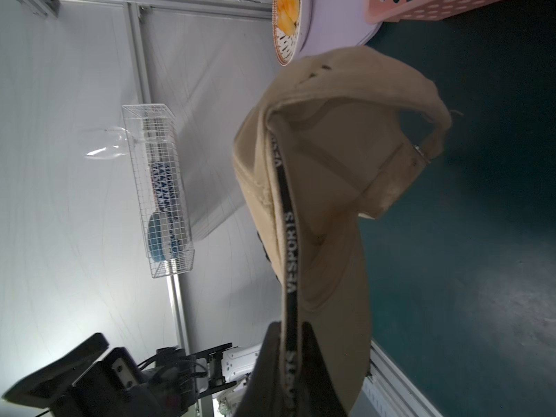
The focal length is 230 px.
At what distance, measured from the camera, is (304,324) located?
81 millimetres

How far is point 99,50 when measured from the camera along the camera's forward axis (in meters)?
0.589

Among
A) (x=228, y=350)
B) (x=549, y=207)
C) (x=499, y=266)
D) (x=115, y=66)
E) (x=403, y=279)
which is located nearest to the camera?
(x=549, y=207)

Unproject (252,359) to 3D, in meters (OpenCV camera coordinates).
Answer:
(-0.052, 0.295, 0.499)

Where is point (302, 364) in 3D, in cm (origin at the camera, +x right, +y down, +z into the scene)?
(0.7, 4.3, 7.0)

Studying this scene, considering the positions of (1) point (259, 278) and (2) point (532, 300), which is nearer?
(2) point (532, 300)

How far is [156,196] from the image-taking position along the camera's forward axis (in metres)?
0.528

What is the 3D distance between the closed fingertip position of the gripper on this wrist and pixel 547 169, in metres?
0.233

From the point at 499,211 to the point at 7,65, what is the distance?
0.952 meters

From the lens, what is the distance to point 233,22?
0.653 metres

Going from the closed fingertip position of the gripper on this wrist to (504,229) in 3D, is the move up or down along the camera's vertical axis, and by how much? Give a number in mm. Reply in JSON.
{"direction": "up", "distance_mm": 31}

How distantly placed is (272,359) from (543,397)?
27.5 centimetres

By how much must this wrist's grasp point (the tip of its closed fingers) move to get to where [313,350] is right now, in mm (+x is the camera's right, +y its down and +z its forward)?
(8, -7, -22)

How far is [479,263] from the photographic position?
23.1cm

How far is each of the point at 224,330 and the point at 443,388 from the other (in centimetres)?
62.3

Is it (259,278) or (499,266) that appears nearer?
(499,266)

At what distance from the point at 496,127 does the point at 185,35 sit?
28.16 inches

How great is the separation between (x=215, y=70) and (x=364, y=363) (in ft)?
2.374

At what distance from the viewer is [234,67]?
670 mm

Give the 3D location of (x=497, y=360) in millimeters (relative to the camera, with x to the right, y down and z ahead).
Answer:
(214, 138, 224)

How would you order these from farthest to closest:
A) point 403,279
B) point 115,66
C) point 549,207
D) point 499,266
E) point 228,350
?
point 115,66 → point 228,350 → point 403,279 → point 499,266 → point 549,207

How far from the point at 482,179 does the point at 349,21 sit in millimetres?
313

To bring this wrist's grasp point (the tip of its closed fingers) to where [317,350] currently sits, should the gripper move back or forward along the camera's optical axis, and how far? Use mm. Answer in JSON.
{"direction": "back", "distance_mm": 21}

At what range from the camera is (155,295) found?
70.4 centimetres

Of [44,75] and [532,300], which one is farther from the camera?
[44,75]

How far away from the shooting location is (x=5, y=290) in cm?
61.2

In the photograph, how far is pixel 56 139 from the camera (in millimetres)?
593
